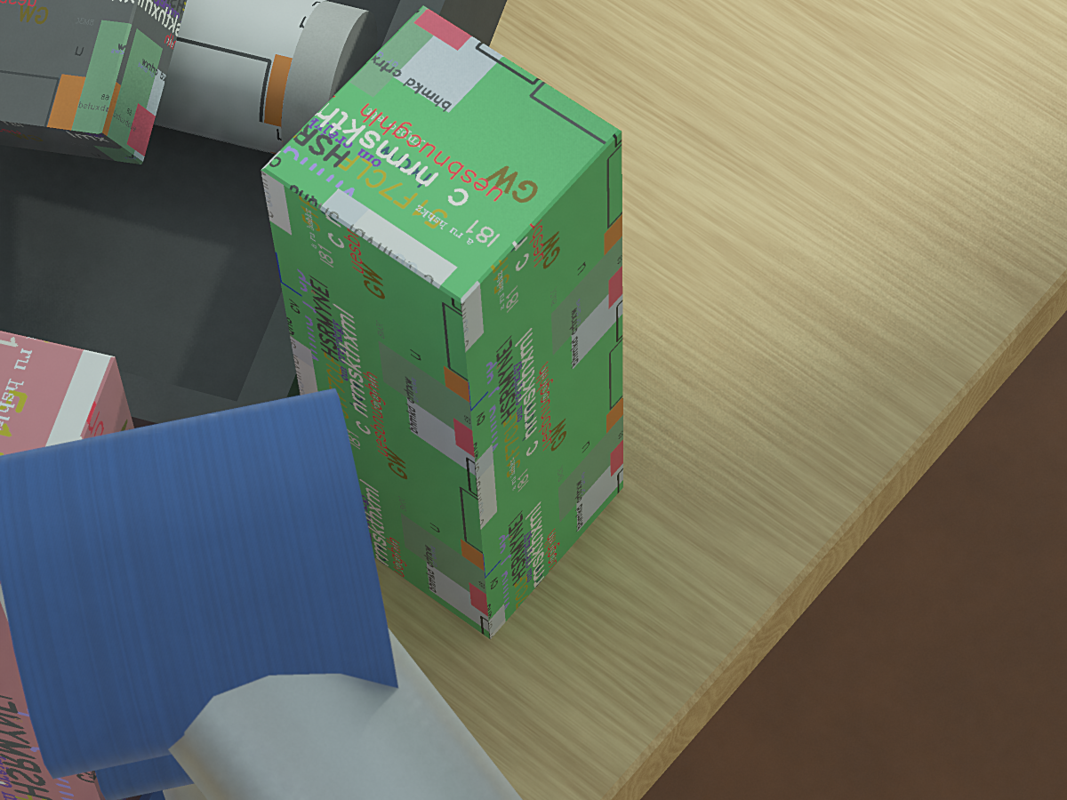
> The box at (461, 308) — depth? Reply in plain English.
I'd estimate 84.6 cm.
> Does point (211, 504) appear deeper in the image than point (629, 392)? (yes/no)
No.
> If I'm looking through this camera, how far away is point (499, 474)? Reply in plain English.
Roughly 94.0 cm.
> How big is the depth gap between point (974, 30) and point (431, 530)? Reply in plain English.
About 14.9 cm.
